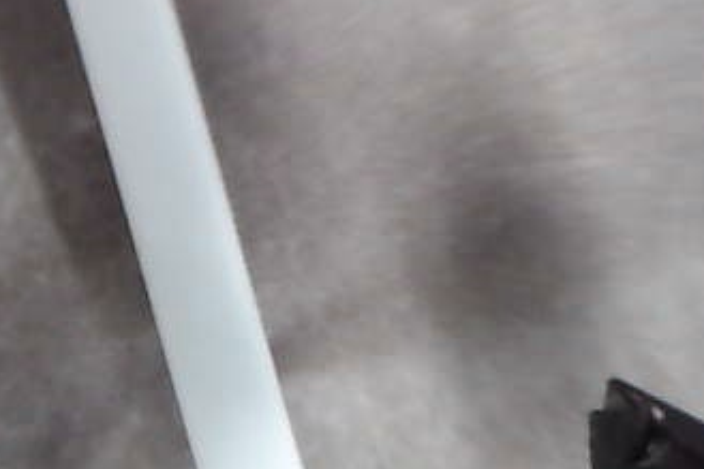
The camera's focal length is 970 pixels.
In camera terms, does the TCP go up or down to point at the grey handle? Answer: up
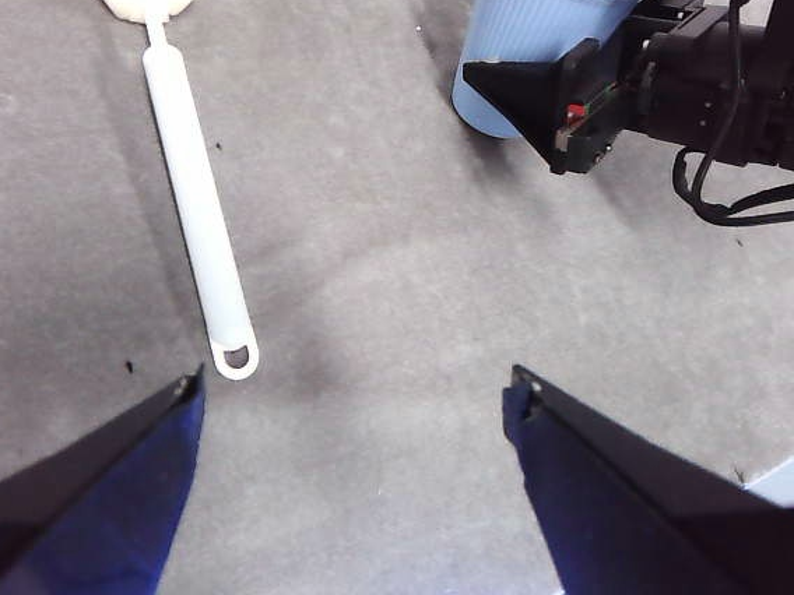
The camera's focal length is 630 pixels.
In camera terms, does the TCP go up or down to point at the cup at (x=537, y=9)? Answer: up
